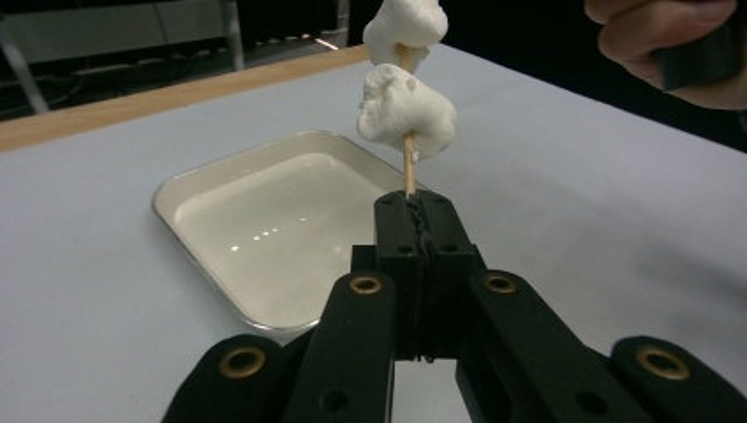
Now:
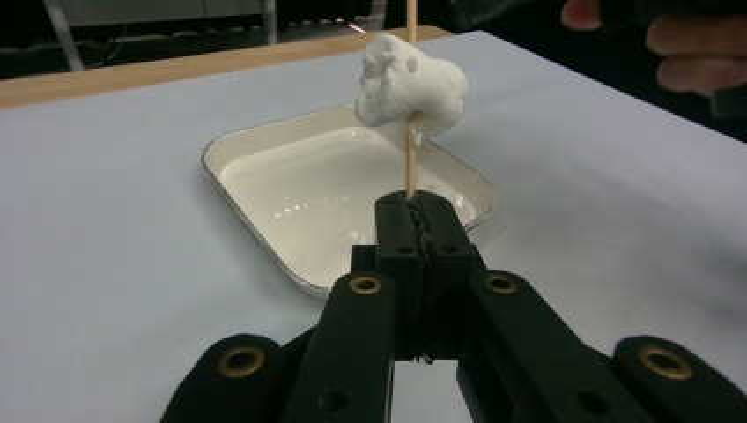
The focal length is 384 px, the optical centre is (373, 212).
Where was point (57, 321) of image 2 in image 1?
out of view
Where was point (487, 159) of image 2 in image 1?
[444, 174]
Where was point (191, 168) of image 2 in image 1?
[141, 214]
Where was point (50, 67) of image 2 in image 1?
[11, 105]
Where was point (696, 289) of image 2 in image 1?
[650, 287]
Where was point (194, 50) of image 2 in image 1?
[161, 76]
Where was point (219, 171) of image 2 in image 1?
[171, 214]
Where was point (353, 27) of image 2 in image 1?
[320, 42]
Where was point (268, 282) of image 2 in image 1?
[225, 325]
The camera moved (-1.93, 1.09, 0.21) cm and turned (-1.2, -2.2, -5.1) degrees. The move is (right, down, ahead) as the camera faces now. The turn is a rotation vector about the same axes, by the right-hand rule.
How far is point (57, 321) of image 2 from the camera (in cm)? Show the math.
In image 1: out of view, so can't triangulate
Depth: about 16.7 cm
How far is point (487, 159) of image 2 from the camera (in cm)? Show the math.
In image 1: (444, 174)
Lens distortion: small
Without the rotation = (444, 174) rotated by (1.2, 2.2, 5.1) degrees = (463, 173)
Parallax in x = 463 - 487 = -24 px
Pixels from centre = 463 - 373 = 90 px
Depth = (focal length * move right - pixels from centre * move ahead) / parallax = (384 * (-1.93) - 90 * 0.21) / (-24) = (-741.12 - 18.9) / (-24) = -760.02 / (-24) = 31.7 cm
